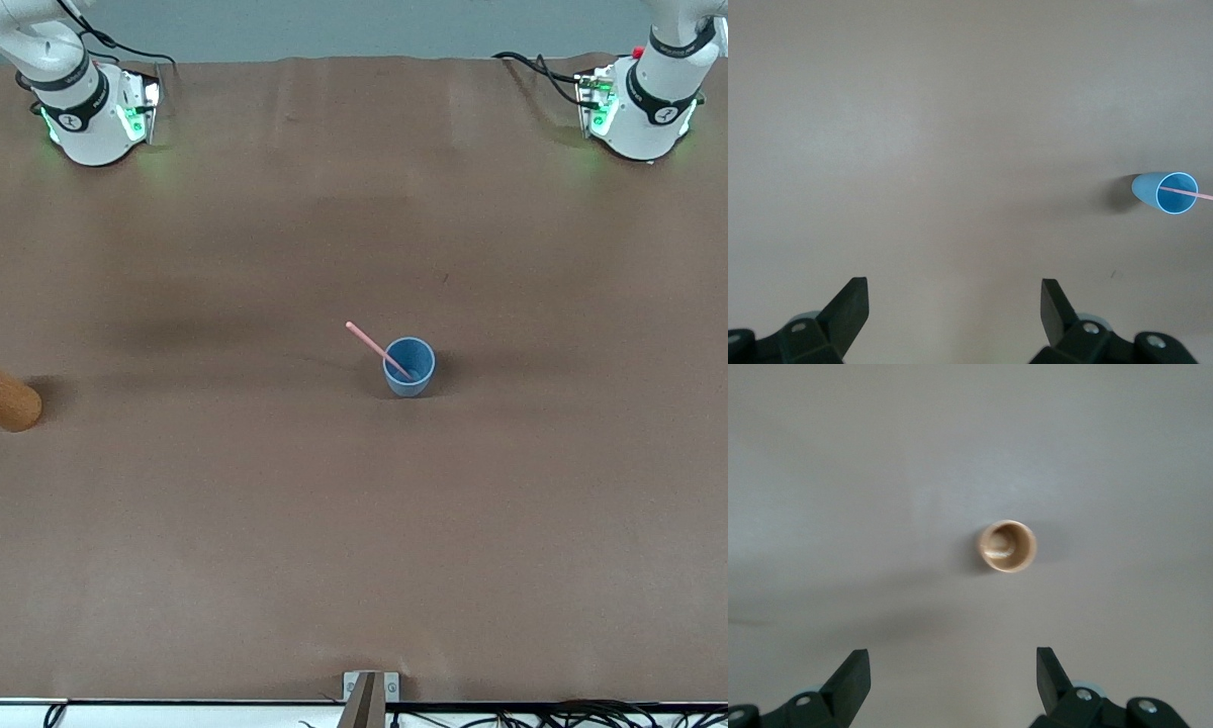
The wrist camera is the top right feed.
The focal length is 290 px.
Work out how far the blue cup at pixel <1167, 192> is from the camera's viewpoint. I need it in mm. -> 598 mm.
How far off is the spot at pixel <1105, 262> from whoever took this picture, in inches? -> 25.4 in.
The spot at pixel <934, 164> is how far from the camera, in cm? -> 61.5 cm.
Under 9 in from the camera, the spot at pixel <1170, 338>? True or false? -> True.
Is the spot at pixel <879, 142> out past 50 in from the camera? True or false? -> False.
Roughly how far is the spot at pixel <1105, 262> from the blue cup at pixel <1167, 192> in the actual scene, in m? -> 0.193 m.
